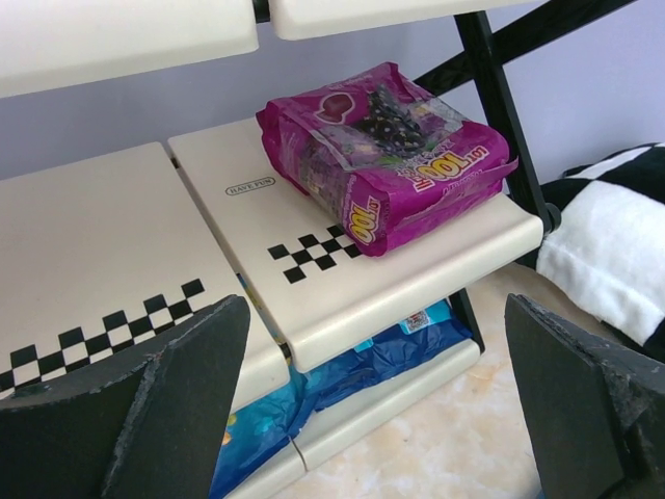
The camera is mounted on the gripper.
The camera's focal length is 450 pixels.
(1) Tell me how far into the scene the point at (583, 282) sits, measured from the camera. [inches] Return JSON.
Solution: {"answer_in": 18.8}
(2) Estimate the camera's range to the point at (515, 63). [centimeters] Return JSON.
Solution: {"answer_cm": 53.7}
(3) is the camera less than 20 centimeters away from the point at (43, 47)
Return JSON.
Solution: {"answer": true}
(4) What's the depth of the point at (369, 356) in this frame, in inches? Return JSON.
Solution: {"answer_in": 18.5}
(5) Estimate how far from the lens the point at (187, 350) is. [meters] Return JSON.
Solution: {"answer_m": 0.104}
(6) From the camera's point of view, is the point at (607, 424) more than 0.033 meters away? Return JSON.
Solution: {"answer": true}
